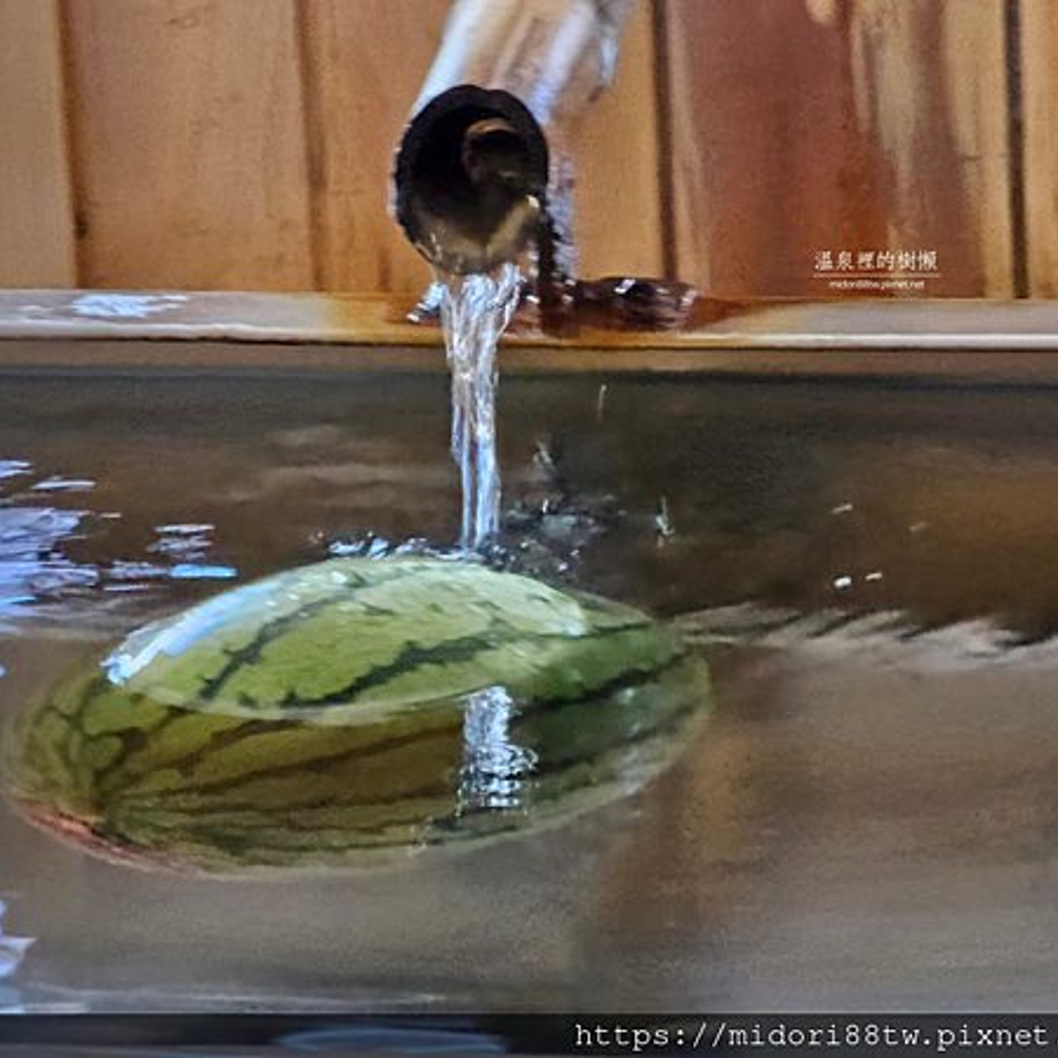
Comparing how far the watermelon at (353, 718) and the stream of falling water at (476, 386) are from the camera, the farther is the stream of falling water.
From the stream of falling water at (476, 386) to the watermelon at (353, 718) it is 22.5 cm.
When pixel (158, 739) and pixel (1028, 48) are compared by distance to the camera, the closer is pixel (158, 739).
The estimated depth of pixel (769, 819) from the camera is 72.7 cm.
